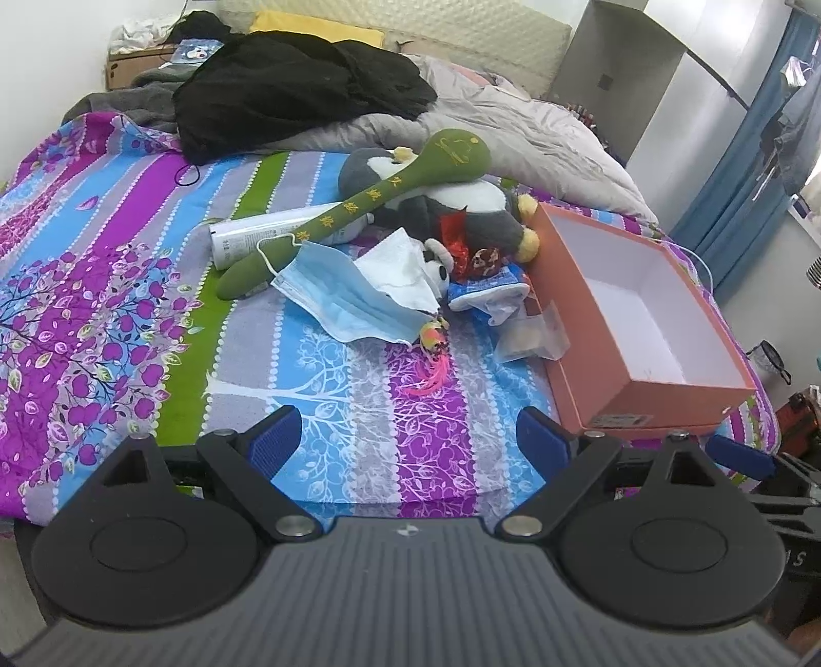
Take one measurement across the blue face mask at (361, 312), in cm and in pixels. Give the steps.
Physical size ≈ 16.2 cm
Edge pixels: (291, 261), (403, 343)
Apparent size = √((403 - 291)² + (343 - 261)²) = 139 px
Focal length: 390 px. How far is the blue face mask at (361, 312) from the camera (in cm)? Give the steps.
Depth = focal length · physical size / apparent size = 390 · 16.2 / 139 = 45.5 cm
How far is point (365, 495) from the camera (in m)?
0.308
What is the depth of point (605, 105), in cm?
184.4
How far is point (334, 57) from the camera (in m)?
0.636
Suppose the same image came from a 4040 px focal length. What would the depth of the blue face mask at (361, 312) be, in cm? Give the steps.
Depth = focal length · physical size / apparent size = 4040 · 16.2 / 139 = 470.8 cm
